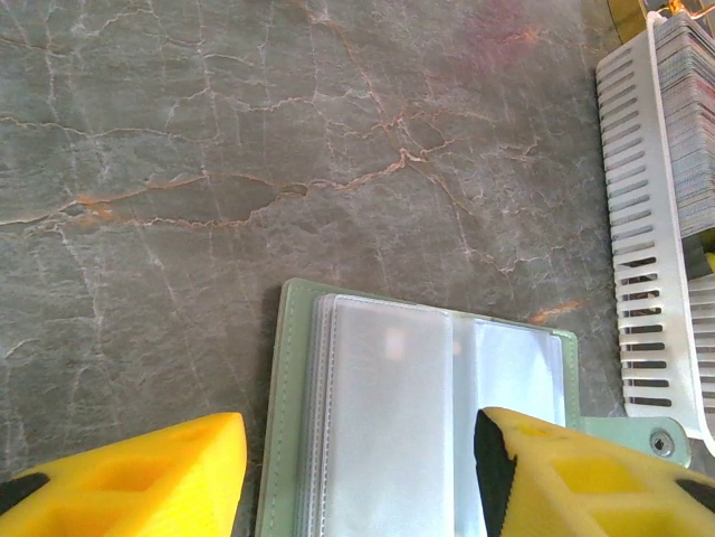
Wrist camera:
[request] In image space from the wrist cam, does the gripper go up or down toward the sage-green wallet?
[reply] down
[request] How far left/right must the TCP travel to sit in line with the sage-green wallet, in cm?
[reply] right 12.7 cm
[request] If the hand keeps moving straight where it points, how far until the fingertips are level with the sage-green wallet, in cm?
[reply] 7.0 cm
